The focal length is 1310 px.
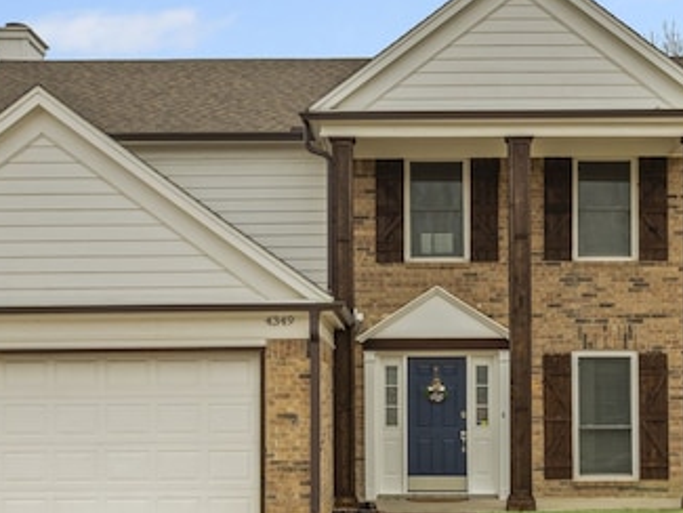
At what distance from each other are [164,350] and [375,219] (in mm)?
4838

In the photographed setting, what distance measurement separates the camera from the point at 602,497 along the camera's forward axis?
1891cm

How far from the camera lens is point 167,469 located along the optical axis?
15.7 m

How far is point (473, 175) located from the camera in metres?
19.6

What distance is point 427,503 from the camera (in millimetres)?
18614

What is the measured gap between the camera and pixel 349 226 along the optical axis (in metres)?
18.3

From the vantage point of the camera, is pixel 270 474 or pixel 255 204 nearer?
pixel 270 474

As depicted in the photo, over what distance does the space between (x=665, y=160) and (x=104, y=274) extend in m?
8.68

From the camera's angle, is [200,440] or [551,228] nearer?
[200,440]

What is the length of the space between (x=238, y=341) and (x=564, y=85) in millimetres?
6255

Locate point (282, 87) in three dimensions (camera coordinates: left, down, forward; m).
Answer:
(0.96, -2.75, 21.61)

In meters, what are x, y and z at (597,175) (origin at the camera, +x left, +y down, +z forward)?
(-3.82, -1.20, 19.70)

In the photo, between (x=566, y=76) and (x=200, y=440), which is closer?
(x=200, y=440)

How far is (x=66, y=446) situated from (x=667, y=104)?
937 cm

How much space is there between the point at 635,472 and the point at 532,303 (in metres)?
2.88

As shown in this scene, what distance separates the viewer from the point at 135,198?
15798 millimetres

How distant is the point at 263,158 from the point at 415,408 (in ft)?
14.2

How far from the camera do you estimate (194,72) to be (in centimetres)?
2257

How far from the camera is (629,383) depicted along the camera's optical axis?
19.3 metres

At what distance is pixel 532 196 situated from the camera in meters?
19.6

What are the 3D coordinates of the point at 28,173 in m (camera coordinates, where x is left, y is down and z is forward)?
(3.78, -1.00, 15.96)
